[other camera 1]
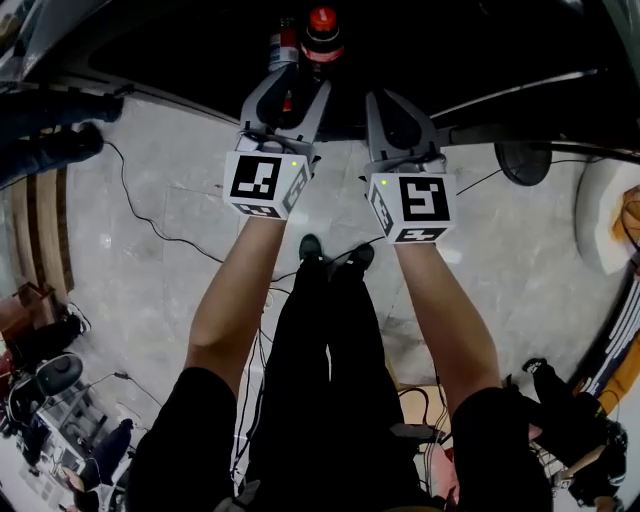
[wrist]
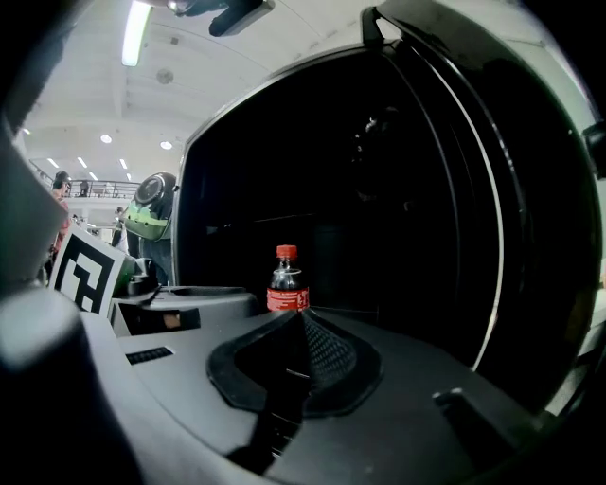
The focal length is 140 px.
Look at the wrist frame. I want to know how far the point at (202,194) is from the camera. 10.4 inches
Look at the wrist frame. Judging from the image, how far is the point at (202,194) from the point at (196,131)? 5.2 inches
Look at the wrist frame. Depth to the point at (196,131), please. 8.0 inches
